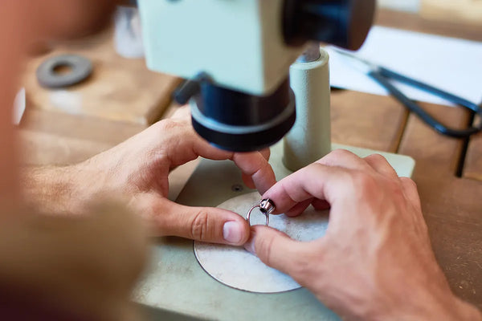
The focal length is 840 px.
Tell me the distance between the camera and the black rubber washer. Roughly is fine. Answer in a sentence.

The black rubber washer is at a depth of 76 cm.

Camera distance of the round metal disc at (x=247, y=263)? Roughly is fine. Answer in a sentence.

From where the picture was taken, the round metal disc at (x=247, y=263) is about 58 cm away.

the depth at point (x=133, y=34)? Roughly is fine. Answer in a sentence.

Relative to the camera, point (x=133, y=34) sits at a depth of 80 cm.

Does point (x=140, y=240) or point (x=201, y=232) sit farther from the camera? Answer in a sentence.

Comparing point (x=201, y=232) and point (x=140, y=240), the more distant object is point (x=201, y=232).

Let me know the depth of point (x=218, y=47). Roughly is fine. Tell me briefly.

Point (x=218, y=47) appears at a camera distance of 47 cm.

